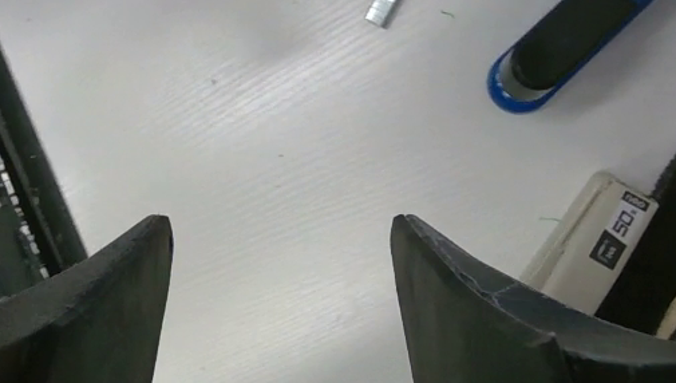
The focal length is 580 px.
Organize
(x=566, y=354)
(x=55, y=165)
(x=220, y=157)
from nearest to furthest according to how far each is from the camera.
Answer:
(x=566, y=354) < (x=220, y=157) < (x=55, y=165)

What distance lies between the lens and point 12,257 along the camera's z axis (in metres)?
0.44

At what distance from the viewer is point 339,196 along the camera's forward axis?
0.38 metres

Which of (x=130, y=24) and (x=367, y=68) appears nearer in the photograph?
(x=367, y=68)

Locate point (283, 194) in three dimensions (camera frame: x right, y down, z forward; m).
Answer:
(-0.037, 0.002, 0.386)

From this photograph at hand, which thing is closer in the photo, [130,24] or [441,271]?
[441,271]

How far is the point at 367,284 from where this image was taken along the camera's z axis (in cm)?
37.9

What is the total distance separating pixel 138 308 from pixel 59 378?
0.04 metres

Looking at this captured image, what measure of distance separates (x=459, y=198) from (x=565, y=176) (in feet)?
0.20

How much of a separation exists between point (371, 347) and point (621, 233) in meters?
0.16

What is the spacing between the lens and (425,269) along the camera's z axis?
0.12m

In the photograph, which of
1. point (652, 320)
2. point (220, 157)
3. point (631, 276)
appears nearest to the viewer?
point (652, 320)

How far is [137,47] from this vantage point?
401 mm

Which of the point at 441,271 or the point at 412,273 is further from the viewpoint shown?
the point at 412,273

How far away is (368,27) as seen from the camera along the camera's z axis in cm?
36.3

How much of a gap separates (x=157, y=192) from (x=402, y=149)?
0.18 m

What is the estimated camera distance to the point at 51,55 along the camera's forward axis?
419mm

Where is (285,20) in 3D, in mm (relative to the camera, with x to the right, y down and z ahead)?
(-35, -113, 375)

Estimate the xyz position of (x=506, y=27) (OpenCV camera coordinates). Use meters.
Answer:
(0.099, -0.097, 0.345)

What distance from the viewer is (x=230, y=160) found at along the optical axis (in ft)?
1.29

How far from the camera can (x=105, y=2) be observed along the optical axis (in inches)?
15.90

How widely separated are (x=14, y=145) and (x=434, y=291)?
1.419 feet

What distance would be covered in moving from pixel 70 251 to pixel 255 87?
19.9cm
